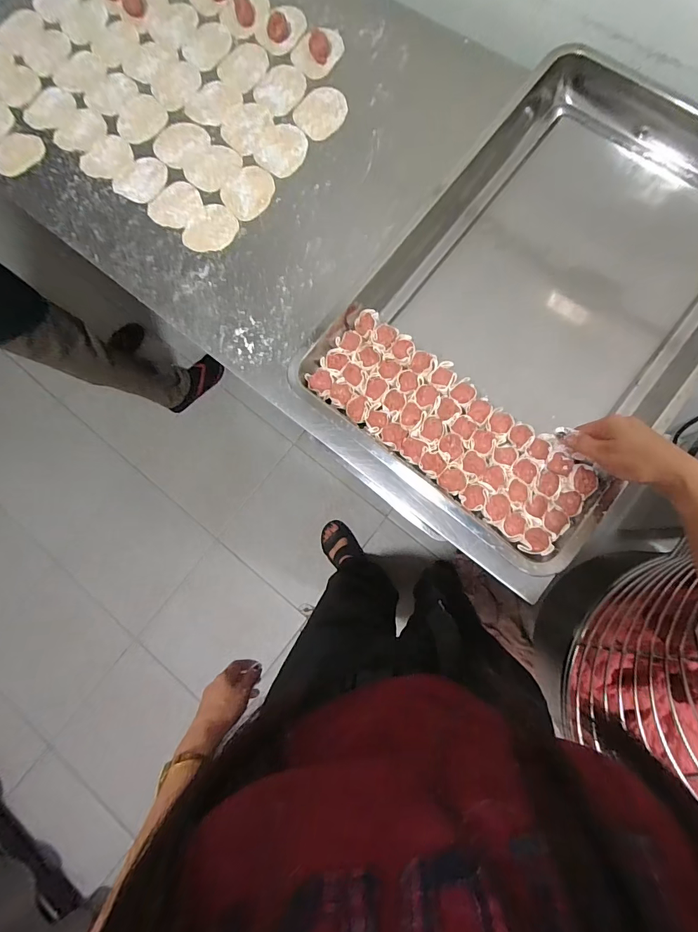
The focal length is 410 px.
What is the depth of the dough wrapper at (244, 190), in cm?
58.7
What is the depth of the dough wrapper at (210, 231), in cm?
58.2
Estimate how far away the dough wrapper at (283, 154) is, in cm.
59.7
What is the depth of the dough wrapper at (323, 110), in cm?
60.3
